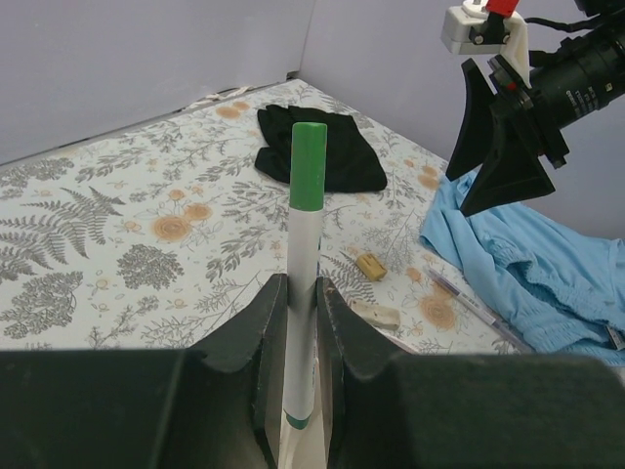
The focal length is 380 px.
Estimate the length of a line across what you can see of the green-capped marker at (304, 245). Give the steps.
Physical span ≈ 11.8 cm
Edge pixels: (297, 428), (310, 123)
Span in the image = √((310 - 297)² + (428 - 123)²) = 305 px
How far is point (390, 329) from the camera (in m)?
0.40
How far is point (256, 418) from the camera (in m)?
0.06
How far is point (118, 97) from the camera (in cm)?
52.9
